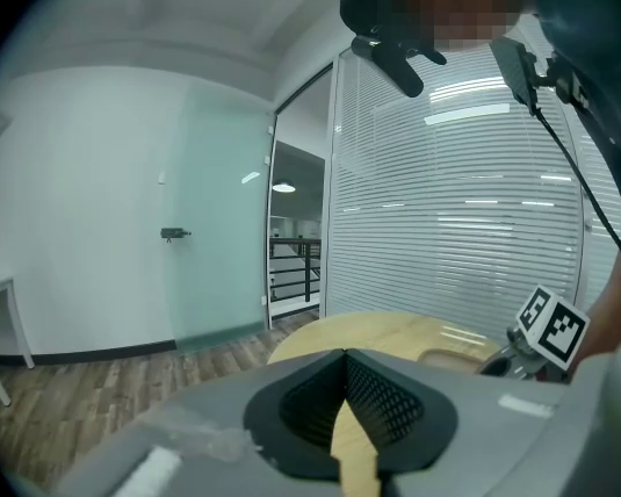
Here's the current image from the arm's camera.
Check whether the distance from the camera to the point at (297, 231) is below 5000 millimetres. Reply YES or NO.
YES

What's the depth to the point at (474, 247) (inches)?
17.0 inches

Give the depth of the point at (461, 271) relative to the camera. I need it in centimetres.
46.4 centimetres

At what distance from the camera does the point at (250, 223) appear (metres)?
1.600 metres

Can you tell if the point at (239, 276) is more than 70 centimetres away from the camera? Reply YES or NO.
YES

